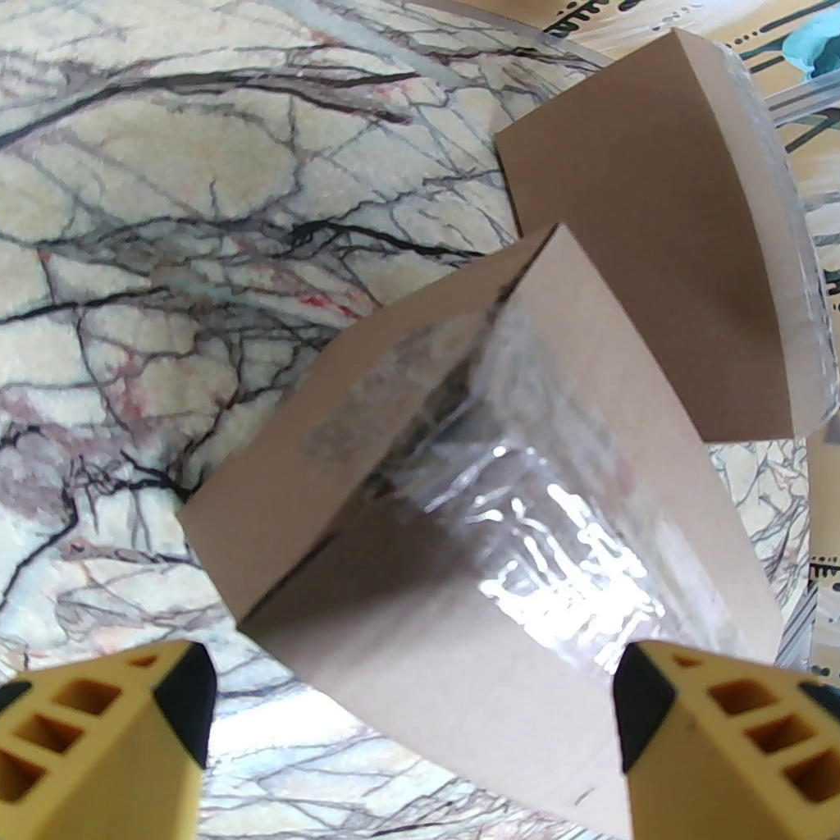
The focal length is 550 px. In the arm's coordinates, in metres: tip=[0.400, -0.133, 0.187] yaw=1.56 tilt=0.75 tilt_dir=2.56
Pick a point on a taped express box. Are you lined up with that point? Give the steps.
Taped express box: pixel (513, 509)
Spot straight below the gripper: (366, 642)
Offset right in the picture: about 0.032 m
Offset up in the picture: about 0.025 m
Picture right, in the arm's axes = (cos(yaw), sin(yaw)) = (cos(1.56), sin(1.56)) = (0.011, 1.000)
Picture up, in the arm's axes = (-sin(yaw), cos(yaw)) = (-1.000, 0.011)
Move = offset right * picture right + offset up * picture up = 0.032 * (0.011, 1.000) + 0.025 * (-1.000, 0.011) = (-0.025, 0.032) m
New position = tip + move = (0.400, -0.133) + (-0.025, 0.032) = (0.375, -0.101) m
Length of the move = sqrt((-0.025)^2 + 0.032^2) = 0.041 m
Lined up (within 0.02 m)? 0.041 >= 0.02, so no
